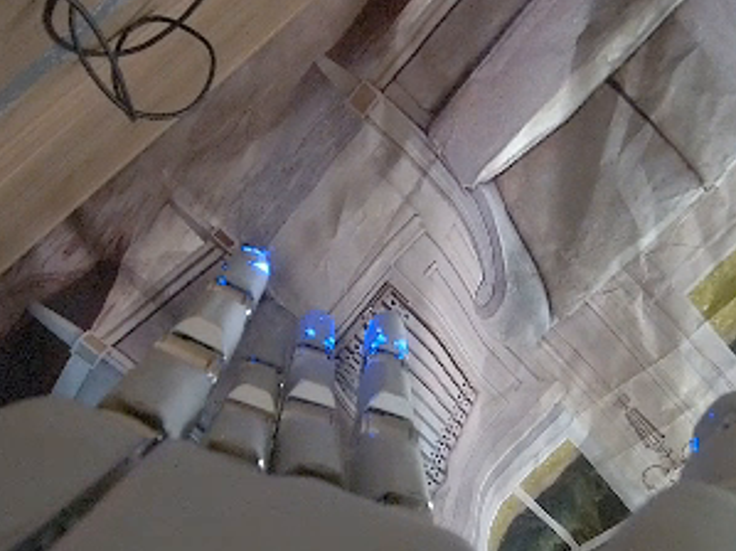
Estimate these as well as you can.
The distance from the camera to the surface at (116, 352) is 22 inches.
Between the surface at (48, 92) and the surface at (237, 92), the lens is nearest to the surface at (48, 92).
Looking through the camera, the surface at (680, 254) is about 23 inches away.
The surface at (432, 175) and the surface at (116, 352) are 14 inches apart.
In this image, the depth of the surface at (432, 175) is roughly 21 inches.
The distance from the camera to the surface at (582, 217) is 23 inches.
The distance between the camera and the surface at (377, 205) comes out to 21 inches.
